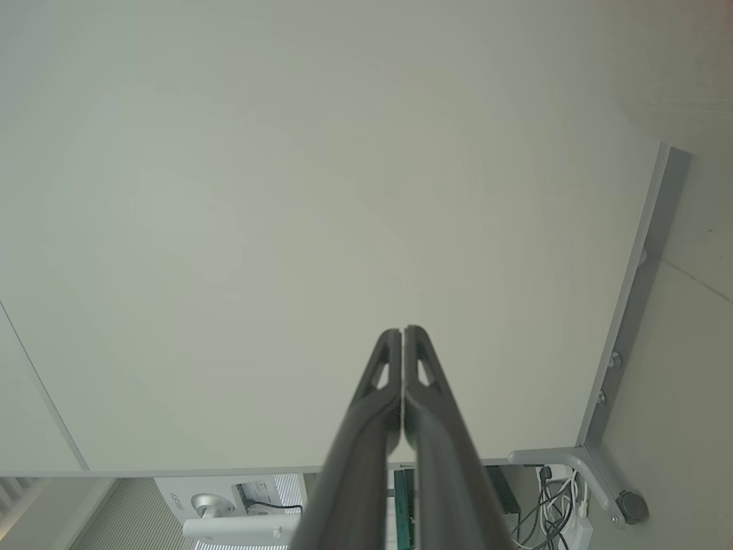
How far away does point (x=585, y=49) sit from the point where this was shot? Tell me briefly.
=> 0.508 m, roughly.
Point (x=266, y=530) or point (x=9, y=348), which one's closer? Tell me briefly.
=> Should be point (x=9, y=348).
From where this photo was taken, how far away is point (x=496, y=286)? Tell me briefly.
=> Depth: 0.660 m.
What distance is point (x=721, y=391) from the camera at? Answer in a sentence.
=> It's 0.508 m away.
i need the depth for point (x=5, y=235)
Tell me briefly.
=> Estimated at 0.629 m.
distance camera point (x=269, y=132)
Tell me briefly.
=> 0.566 m.
